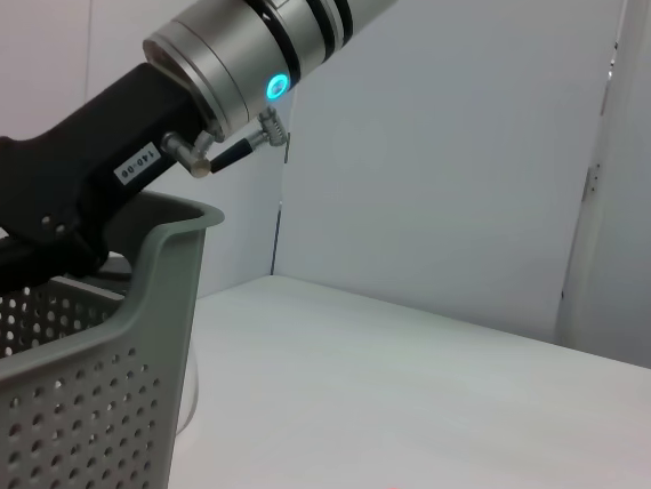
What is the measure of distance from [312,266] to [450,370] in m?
0.320

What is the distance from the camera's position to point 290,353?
2.333ft

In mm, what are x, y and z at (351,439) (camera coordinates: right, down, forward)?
(20, 153, 547)

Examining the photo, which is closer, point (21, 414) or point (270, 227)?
point (21, 414)

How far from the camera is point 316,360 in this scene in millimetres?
703

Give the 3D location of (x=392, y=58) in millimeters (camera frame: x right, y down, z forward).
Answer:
(87, -243, 910)

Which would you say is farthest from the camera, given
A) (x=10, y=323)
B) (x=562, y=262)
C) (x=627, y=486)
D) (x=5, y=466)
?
(x=562, y=262)

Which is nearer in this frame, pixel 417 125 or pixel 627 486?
pixel 627 486

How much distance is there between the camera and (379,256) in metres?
0.953

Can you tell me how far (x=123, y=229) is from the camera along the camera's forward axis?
0.381 m

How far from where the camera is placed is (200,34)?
0.962 feet

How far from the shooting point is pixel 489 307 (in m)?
0.912

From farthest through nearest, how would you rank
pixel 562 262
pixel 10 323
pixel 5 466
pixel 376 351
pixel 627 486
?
pixel 562 262, pixel 376 351, pixel 627 486, pixel 10 323, pixel 5 466

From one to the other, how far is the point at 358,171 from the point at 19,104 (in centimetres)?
49.0

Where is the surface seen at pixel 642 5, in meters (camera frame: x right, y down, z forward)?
(0.367, -0.278, 0.817)

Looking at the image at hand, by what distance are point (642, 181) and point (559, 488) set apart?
46.6cm

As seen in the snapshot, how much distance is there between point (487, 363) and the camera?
2.507 ft

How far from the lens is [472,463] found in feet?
1.767

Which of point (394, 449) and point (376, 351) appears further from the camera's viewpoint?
point (376, 351)

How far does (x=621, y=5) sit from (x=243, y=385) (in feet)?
1.999

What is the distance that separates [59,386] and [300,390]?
387 millimetres

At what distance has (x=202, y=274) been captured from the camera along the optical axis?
84.5 centimetres

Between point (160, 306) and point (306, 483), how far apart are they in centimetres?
22.9
